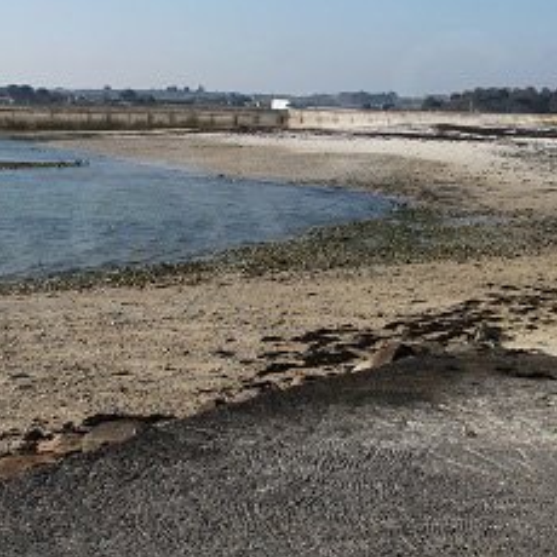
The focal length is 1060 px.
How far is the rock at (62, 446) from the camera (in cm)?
677.3
